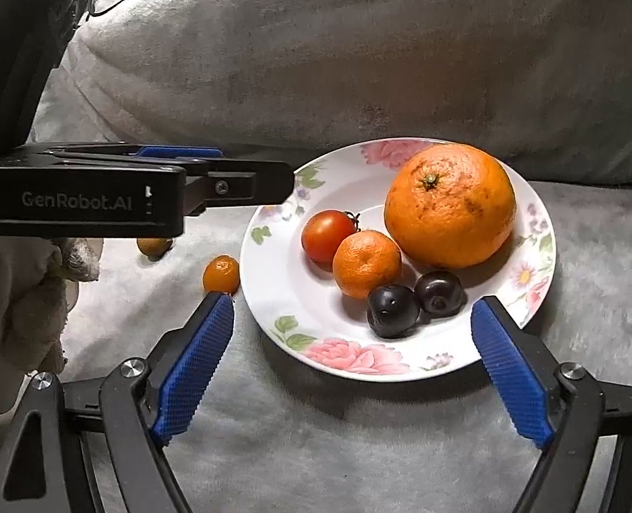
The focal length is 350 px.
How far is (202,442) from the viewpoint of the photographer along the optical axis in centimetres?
15.9

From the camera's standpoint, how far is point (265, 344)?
19.5cm

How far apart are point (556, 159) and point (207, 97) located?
281mm

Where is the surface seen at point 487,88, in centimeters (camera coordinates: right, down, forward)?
(11.3, -10.8, 18.9)

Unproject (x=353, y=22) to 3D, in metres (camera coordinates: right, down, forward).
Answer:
(0.021, -0.147, 0.182)

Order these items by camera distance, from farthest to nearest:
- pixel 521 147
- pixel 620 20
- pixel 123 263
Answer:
pixel 123 263
pixel 521 147
pixel 620 20

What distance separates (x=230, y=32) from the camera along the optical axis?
0.207 meters

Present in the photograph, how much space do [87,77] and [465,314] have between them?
0.440 meters

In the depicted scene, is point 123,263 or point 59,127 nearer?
point 123,263

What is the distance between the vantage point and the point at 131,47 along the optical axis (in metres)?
0.243

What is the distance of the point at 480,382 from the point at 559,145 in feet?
0.567

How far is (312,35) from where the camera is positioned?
196 millimetres

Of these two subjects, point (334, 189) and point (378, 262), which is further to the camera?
point (334, 189)

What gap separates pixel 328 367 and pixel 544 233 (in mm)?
132

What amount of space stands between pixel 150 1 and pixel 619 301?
16.06 inches

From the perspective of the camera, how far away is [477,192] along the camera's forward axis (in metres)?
0.152

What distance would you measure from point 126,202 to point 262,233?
129mm

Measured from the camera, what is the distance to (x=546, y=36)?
0.474ft

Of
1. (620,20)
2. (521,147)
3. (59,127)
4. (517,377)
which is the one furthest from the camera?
(59,127)

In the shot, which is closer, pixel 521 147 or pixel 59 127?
pixel 521 147

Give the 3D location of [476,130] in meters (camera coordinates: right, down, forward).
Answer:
(0.113, -0.087, 0.216)

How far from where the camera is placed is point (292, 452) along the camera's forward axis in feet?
0.487

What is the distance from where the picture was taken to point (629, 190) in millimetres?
184
